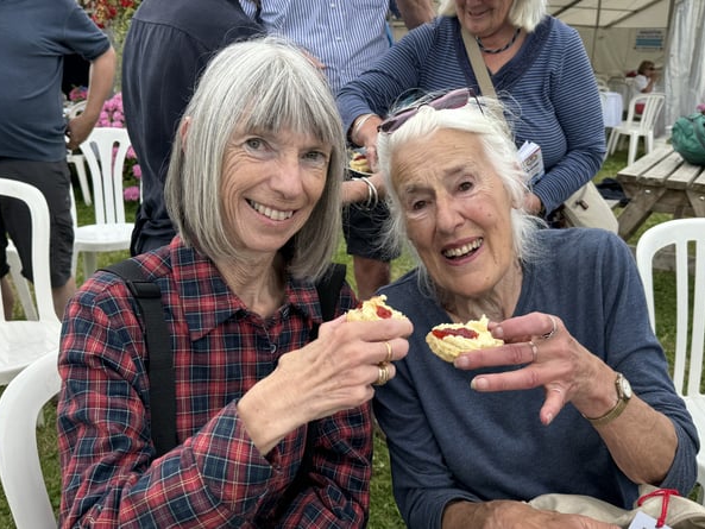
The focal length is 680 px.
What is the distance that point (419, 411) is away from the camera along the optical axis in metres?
1.73

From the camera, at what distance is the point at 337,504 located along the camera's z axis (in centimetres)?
166

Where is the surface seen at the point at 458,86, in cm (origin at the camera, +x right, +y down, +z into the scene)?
(40, -67, 255)

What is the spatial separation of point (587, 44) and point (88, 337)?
57.6ft

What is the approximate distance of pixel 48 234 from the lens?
333cm

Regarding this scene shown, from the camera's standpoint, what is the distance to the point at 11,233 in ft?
12.5

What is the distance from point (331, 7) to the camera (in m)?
2.60

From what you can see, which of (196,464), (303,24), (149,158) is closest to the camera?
(196,464)

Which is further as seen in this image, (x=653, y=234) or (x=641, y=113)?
(x=641, y=113)

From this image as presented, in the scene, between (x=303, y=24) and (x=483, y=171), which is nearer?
(x=483, y=171)

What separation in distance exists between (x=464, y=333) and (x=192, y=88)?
3.69 ft

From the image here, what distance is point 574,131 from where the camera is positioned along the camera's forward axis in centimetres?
253

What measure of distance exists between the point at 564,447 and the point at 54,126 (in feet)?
11.1

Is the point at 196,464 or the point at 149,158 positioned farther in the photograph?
the point at 149,158

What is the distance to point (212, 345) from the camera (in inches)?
60.4

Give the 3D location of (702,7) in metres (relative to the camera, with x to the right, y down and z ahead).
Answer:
(5.97, -4.39, 11.53)

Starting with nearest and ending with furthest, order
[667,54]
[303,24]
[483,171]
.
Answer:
[483,171], [303,24], [667,54]

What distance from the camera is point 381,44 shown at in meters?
2.84

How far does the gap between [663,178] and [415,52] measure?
3.41 metres

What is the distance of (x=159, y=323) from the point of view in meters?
1.46

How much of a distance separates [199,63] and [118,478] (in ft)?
4.11

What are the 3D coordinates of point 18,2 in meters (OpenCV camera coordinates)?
(-1.78, -1.39, 3.67)

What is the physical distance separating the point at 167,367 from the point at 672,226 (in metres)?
2.20
